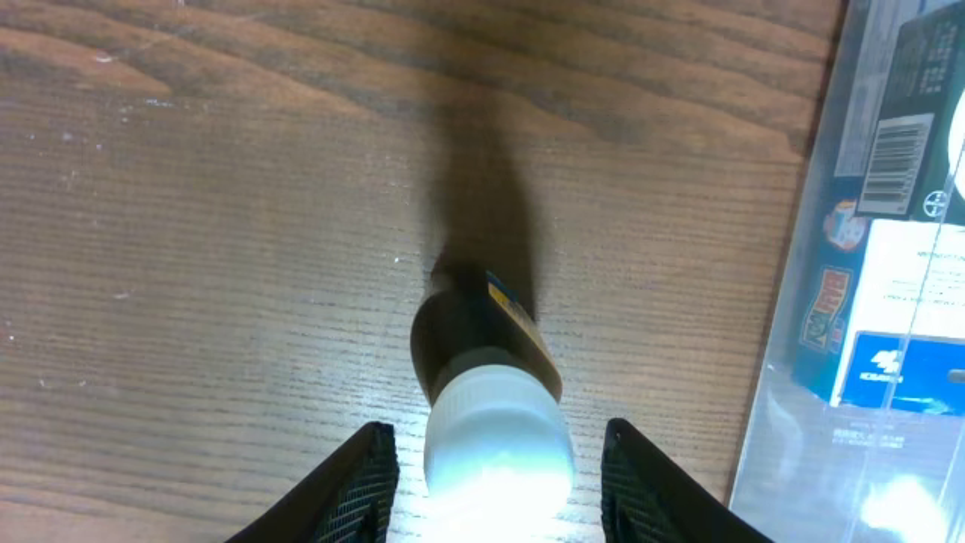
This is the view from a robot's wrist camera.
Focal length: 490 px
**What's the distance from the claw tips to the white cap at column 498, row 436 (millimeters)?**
6 millimeters

